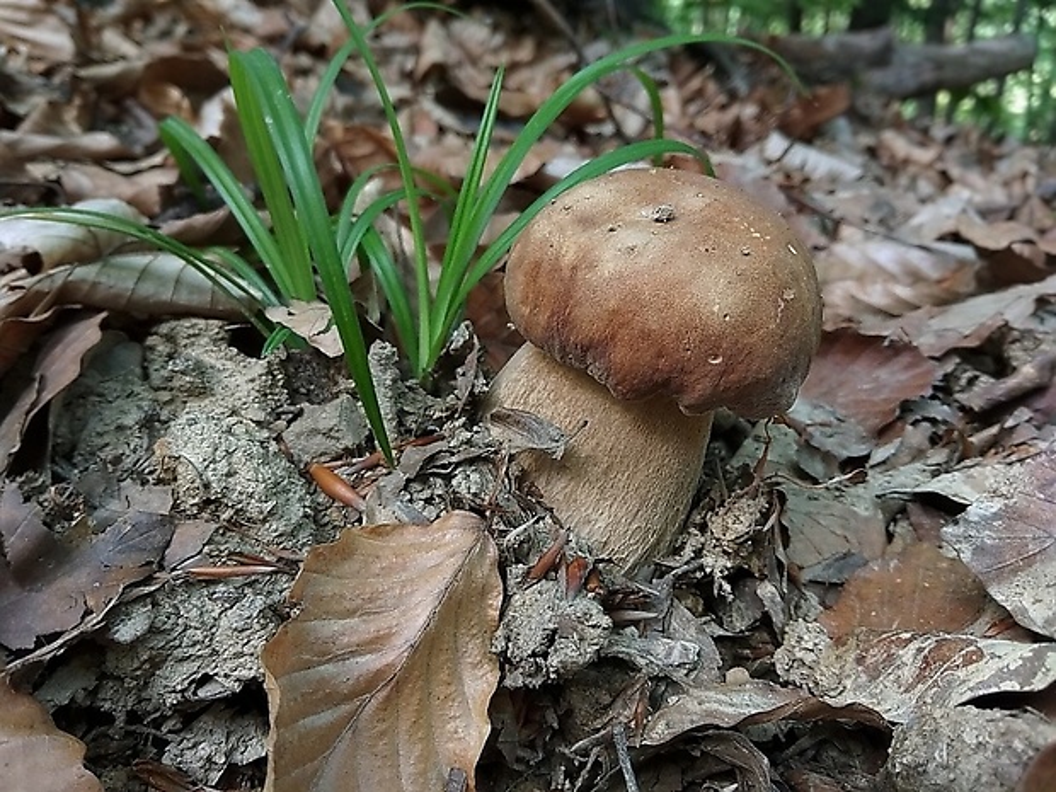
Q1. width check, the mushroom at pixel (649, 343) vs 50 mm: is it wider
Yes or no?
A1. Yes

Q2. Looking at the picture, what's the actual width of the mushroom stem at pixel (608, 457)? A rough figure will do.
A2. 39 mm

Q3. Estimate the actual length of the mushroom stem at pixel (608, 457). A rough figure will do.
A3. 58 mm

